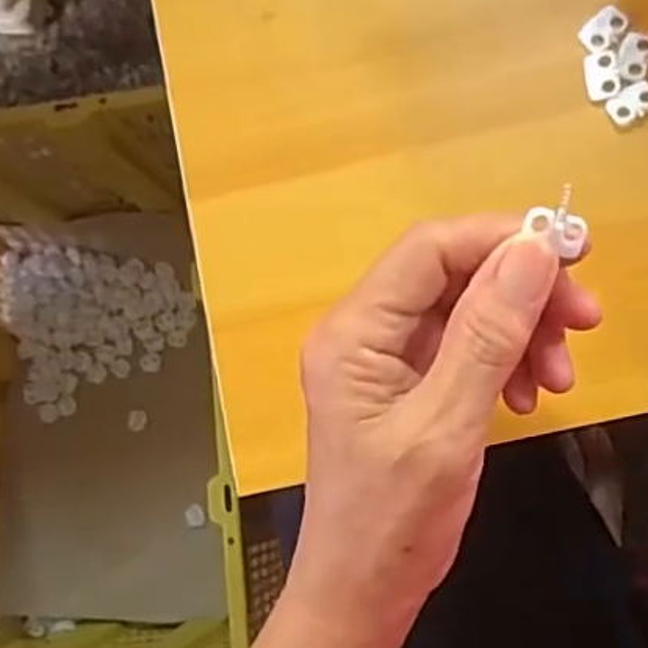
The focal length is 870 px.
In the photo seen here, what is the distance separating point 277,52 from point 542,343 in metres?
0.177

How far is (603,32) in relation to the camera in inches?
13.10

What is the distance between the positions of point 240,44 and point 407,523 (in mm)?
223

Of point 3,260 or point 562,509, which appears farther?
point 3,260

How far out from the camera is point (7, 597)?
0.880 metres

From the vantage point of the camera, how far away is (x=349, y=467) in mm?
250

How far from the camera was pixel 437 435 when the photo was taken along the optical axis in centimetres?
23.5

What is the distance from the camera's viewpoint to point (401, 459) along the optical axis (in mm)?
237

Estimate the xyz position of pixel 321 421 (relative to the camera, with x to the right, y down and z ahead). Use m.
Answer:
(0.000, 0.029, 0.258)

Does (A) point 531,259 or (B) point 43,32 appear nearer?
(A) point 531,259

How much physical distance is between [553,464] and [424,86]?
237 mm

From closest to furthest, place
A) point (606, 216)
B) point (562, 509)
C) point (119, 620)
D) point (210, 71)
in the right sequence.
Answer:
point (606, 216) < point (210, 71) < point (562, 509) < point (119, 620)

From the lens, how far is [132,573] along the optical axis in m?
0.913

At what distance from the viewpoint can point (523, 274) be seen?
241 millimetres

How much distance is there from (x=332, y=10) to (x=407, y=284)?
170 millimetres

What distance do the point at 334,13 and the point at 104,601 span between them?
704 millimetres

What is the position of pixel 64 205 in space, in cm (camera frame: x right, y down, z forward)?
(-25.7, -11.7, 93.6)

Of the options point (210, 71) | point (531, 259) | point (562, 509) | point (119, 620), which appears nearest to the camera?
point (531, 259)

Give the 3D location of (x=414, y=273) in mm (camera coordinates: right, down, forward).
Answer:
(26, -14, 250)

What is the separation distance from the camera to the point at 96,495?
0.922 meters

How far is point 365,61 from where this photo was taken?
36.7cm

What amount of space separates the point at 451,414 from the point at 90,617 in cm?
76.0

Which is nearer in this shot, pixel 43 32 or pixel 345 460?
pixel 345 460
